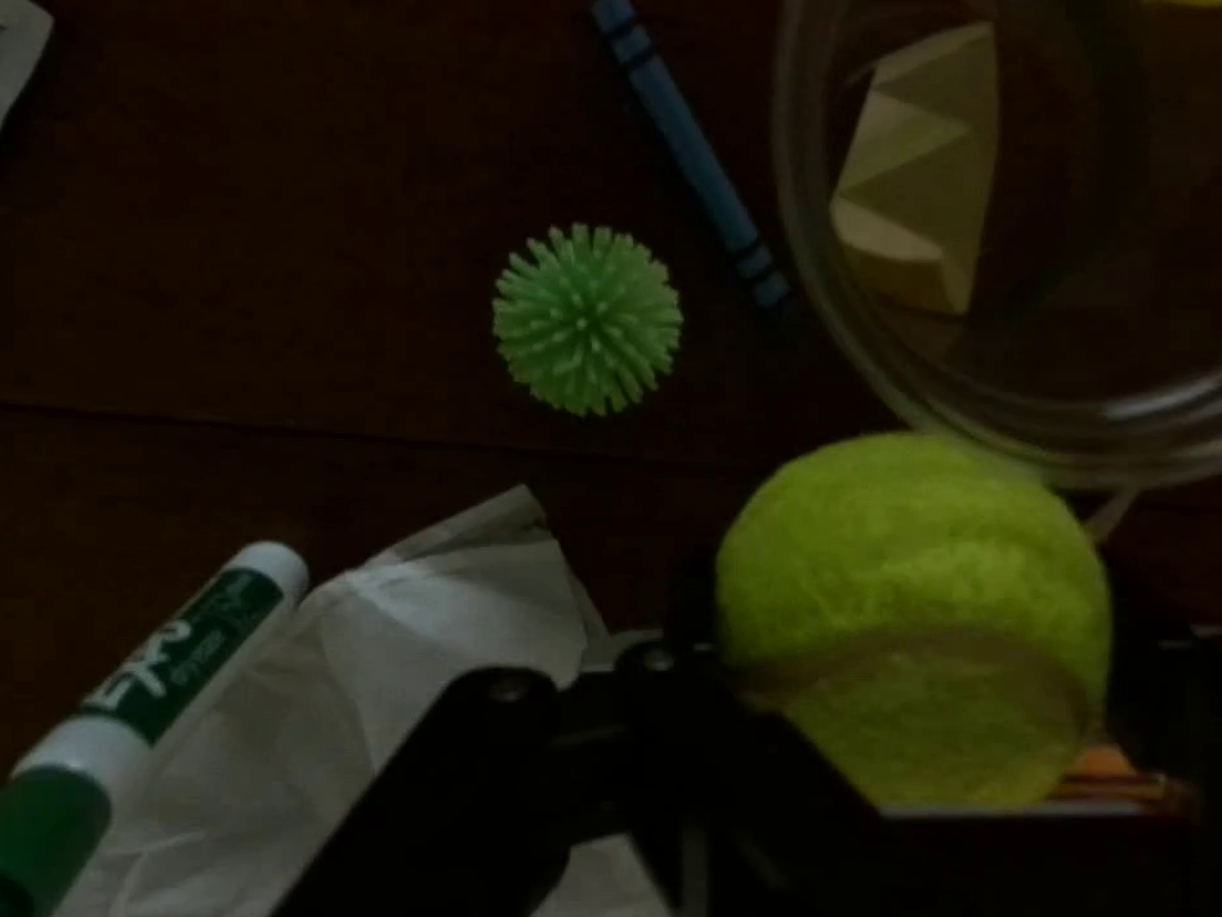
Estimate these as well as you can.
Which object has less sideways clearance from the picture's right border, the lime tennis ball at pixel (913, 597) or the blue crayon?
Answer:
The lime tennis ball
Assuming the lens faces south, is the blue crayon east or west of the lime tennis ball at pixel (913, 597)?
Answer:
East
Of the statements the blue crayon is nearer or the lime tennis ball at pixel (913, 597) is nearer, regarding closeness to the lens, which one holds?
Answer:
The lime tennis ball is nearer
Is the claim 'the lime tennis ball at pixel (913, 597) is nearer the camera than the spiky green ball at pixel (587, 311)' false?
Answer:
No
